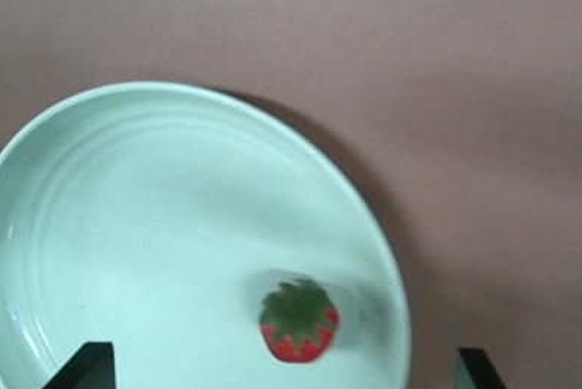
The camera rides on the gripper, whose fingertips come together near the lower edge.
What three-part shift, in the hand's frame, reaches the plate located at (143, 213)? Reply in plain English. 0.069 metres left, 0.030 metres up and 0.096 metres forward in the hand's frame.
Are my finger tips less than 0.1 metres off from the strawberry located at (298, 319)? yep
